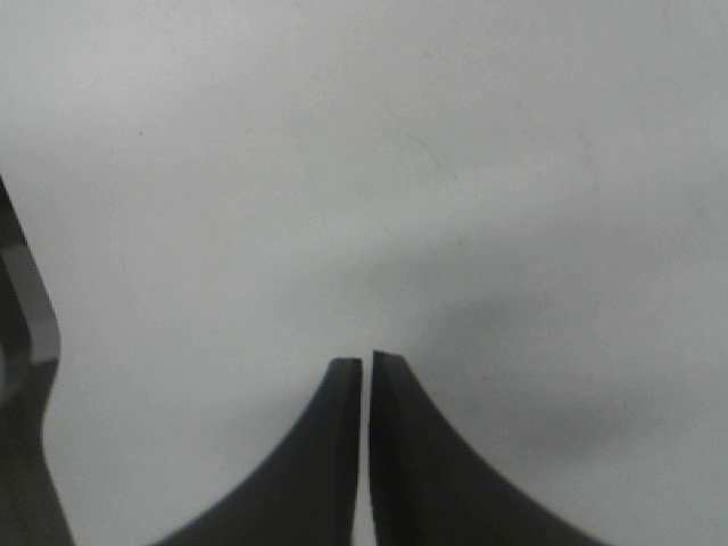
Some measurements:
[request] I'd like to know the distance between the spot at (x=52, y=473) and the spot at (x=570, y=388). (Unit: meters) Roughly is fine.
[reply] 0.22 meters
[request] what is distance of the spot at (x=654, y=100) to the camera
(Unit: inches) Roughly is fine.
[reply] 9 inches
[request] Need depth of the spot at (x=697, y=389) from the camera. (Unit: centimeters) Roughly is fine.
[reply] 25 centimeters
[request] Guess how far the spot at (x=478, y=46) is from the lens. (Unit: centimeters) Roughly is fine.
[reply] 22 centimeters
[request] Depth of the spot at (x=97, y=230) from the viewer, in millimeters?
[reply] 229 millimeters
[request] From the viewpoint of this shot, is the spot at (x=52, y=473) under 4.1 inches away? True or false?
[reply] false
